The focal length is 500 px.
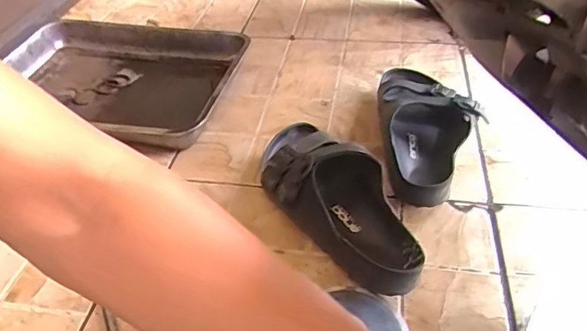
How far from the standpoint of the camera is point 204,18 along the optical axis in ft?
3.54

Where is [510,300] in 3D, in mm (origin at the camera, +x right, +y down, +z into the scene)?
(211, 132, 486)

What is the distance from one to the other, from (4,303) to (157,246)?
357 mm

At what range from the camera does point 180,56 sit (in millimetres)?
881

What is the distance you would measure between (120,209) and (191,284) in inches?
2.06

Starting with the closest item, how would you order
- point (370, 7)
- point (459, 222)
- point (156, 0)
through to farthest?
point (459, 222) < point (370, 7) < point (156, 0)

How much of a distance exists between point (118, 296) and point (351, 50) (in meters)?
0.74

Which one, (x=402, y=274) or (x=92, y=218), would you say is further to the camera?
(x=402, y=274)

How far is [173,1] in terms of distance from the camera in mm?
1108

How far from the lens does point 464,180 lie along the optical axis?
0.61 metres

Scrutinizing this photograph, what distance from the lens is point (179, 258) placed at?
254mm

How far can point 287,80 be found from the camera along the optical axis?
842mm

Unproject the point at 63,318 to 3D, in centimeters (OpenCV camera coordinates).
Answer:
(-22.7, 15.1, 49.3)

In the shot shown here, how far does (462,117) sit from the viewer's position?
2.083 ft

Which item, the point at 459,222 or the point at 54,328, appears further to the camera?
the point at 459,222

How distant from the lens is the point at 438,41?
0.92m

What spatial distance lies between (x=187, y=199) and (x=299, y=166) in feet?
0.96

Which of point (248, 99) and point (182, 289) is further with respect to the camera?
point (248, 99)

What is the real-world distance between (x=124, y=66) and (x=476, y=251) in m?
0.67

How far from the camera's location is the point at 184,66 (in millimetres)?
872

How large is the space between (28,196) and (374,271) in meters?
0.33

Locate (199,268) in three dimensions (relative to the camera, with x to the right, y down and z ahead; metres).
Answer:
(-0.048, 0.052, 0.255)

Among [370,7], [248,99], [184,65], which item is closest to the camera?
[248,99]
